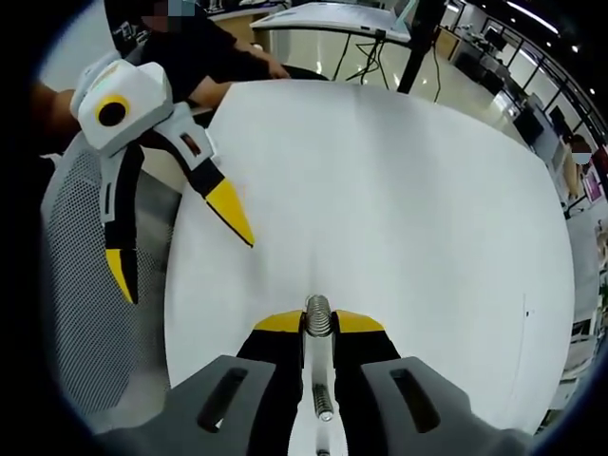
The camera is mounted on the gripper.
Between the spot at pixel (x=451, y=121) and the spot at pixel (x=342, y=151), which is at greater depth? Answer: The spot at pixel (x=451, y=121)
Between the spot at pixel (x=349, y=318) and the spot at pixel (x=312, y=89), which is at greater depth? Answer: The spot at pixel (x=312, y=89)
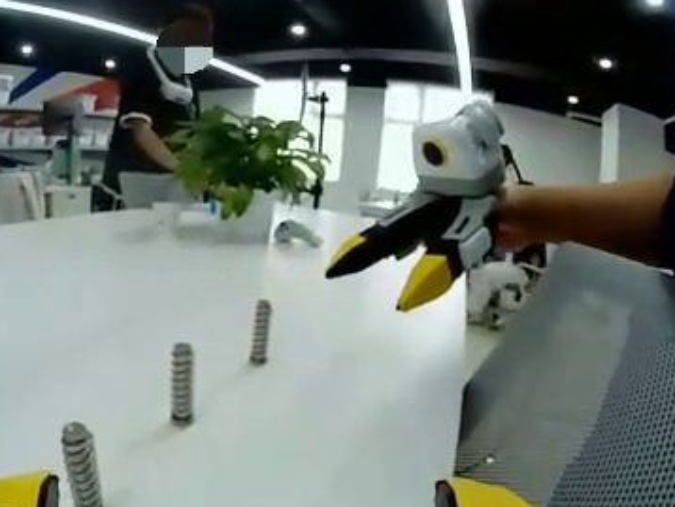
Between the spot at pixel (x=255, y=83) and the spot at pixel (x=474, y=474), which is at greater depth? Answer: The spot at pixel (x=255, y=83)
Between the spot at pixel (x=432, y=85) and the spot at pixel (x=123, y=383), which is at greater depth? Answer: The spot at pixel (x=432, y=85)
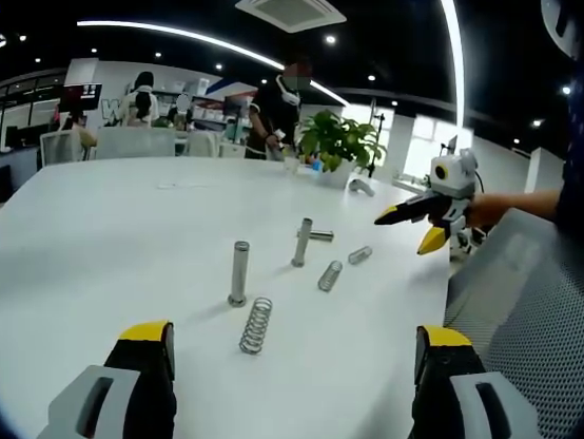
Between the spot at pixel (x=374, y=215) and the spot at pixel (x=311, y=343), which is at greater depth? Answer: The spot at pixel (x=374, y=215)
Between the spot at pixel (x=374, y=146) and the spot at pixel (x=330, y=373), which is at greater depth? Answer: The spot at pixel (x=374, y=146)
